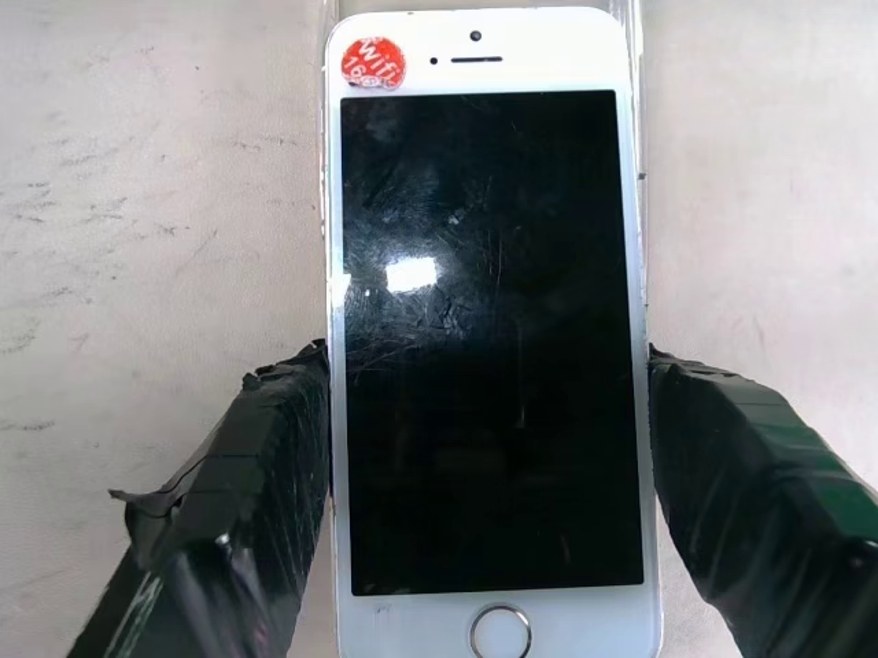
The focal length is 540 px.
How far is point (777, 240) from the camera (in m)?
0.12
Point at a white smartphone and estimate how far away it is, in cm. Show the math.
Location: (487, 331)
Opposite edges: (329, 340), (643, 331)
Size in pixels = sqrt((643 - 329)^2 + (340 - 331)^2) = 314 px
Real size ≈ 5.4 cm
Distance from the camera = focal length * real size / size in pixels = 540 * 5.4 / 314 = 9.3 cm
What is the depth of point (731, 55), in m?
0.11
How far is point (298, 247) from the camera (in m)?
0.10
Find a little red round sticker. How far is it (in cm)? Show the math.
Location: (373, 62)
Opposite edges: (340, 63), (405, 63)
Size in pixels = 405 - 340 = 65 px
Real size ≈ 1.1 cm
Distance from the camera = focal length * real size / size in pixels = 540 * 1.1 / 65 = 9.1 cm
